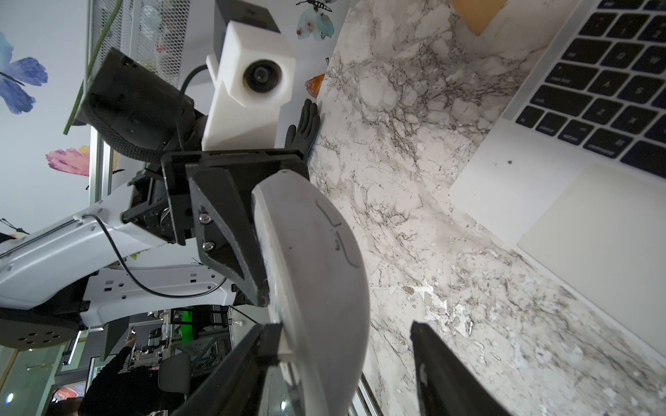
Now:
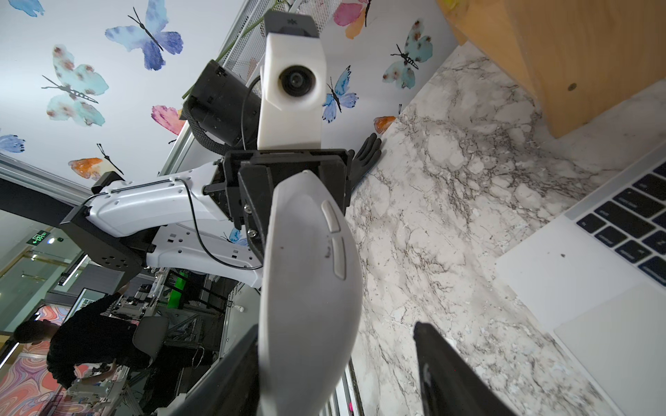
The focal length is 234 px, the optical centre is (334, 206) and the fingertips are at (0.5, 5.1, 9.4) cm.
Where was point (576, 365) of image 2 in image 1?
[545, 273]
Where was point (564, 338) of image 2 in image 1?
[528, 249]
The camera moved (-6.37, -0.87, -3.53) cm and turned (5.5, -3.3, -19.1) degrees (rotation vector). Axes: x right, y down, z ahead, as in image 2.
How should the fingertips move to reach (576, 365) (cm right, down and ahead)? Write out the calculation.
In image 1: (545, 273)
Lens distortion: small
Corrected for the turn = (545, 273) rotated by (-5.5, 3.3, 19.1) degrees = (540, 378)
Disparity in x = 540 − 576 = -36 px
Pixels from centre = 540 − 334 = 206 px
Depth = (focal length × move right − pixels from centre × move ahead) / disparity = (234 × (-6.37) − 206 × (-3.53)) / (-36) = (-1490.58 − (-727.18)) / (-36) = -763.4 / (-36) = 21.2 cm
Right of the camera ≈ 22.0 cm
Down from the camera ≈ 13.5 cm
From the fingertips = (right, down, depth) − fingertips = (22.0, 13.5, 21.2) − (0.5, 5.1, 9.4) = (21.5, 8.4, 11.8) cm
Between the fingers? no
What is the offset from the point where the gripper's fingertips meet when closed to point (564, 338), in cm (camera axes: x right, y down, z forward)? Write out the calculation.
In image 1: (528, 249)
Lens distortion: small
Corrected for the turn = (528, 249) rotated by (-5.5, 3.3, 19.1) degrees = (528, 345)
Disparity in x = 528 − 564 = -36 px
Pixels from centre = 528 − 334 = 194 px
Depth = (focal length × move right − pixels from centre × move ahead) / disparity = (234 × (-6.37) − 194 × (-3.53)) / (-36) = (-1490.58 − (-684.82)) / (-36) = -805.76 / (-36) = 22.4 cm
Right of the camera ≈ 22.1 cm
Down from the camera ≈ 11.9 cm
From the fingertips = (right, down, depth) − fingertips = (22.1, 11.9, 22.4) − (0.5, 5.1, 9.4) = (21.6, 6.8, 13.0) cm
Between the fingers? no
